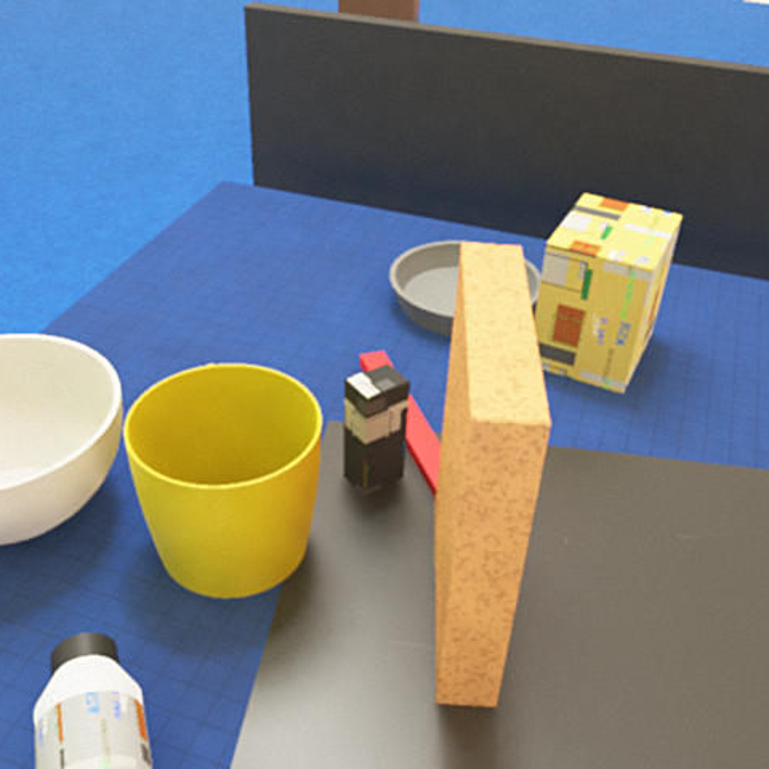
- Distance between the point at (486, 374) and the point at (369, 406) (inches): 6.3 inches
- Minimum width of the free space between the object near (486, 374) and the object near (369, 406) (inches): 1.1 inches
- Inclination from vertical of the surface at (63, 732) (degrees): 67 degrees
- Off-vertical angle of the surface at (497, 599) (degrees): 0 degrees
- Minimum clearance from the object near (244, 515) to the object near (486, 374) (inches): 2.5 inches
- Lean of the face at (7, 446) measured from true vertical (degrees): 47 degrees
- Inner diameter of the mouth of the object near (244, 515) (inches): 3.8 inches
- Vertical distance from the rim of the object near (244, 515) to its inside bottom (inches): 3.2 inches
